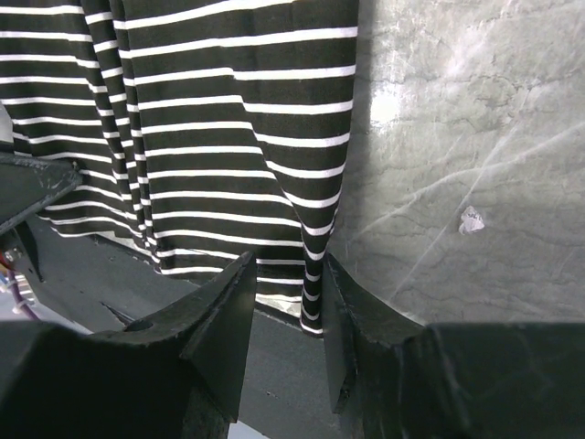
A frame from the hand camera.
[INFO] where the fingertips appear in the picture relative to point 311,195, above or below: below
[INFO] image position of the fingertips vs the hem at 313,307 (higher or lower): higher
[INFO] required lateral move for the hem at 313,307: right
